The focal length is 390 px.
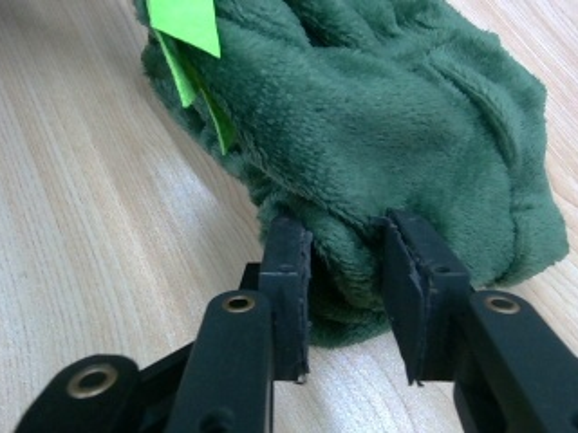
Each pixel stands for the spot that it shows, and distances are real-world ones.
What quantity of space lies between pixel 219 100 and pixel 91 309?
82 millimetres

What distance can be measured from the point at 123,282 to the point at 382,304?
9.2 centimetres

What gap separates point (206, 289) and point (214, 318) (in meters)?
0.079

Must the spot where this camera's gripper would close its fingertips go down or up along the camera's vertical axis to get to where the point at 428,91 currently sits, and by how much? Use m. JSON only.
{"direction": "up", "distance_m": 0.041}

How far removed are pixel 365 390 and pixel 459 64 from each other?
10.9cm

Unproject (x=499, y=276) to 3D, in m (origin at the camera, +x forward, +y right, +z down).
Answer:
(0.104, 0.058, 0.017)

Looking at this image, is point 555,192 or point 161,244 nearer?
point 161,244

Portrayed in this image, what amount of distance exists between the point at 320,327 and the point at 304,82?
2.61 inches

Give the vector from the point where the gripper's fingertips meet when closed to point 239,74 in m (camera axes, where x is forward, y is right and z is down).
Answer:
(0.001, -0.029, -0.047)

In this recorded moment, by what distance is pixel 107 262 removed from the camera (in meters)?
0.142

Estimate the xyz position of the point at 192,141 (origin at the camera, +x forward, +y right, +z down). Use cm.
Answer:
(16.8, -4.0, -3.2)

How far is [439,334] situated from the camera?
0.072 meters

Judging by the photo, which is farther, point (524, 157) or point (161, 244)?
point (161, 244)

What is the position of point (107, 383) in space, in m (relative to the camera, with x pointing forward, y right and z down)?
(0.058, -0.026, 0.024)

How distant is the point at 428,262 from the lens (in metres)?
0.073

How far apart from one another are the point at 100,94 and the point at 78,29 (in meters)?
0.041

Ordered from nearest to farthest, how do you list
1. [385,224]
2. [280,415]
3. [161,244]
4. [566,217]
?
[385,224] → [280,415] → [161,244] → [566,217]

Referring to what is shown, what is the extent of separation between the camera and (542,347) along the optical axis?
55 millimetres

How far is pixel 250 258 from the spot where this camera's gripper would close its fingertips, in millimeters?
48

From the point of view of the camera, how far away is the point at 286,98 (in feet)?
0.360

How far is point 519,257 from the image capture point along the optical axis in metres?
0.109

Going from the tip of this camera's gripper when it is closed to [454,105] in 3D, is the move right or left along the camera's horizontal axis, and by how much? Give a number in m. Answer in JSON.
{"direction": "right", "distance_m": 0.033}

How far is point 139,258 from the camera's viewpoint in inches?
5.68

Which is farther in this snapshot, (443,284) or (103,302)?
(103,302)

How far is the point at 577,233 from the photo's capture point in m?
0.172

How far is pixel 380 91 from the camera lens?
10.1cm

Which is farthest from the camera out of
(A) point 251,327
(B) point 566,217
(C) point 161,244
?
(B) point 566,217
